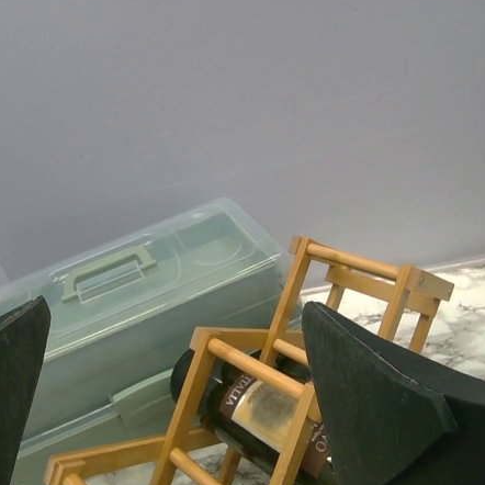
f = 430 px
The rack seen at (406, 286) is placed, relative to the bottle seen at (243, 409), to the right in this shot.
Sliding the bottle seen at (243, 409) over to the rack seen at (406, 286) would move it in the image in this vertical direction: up.
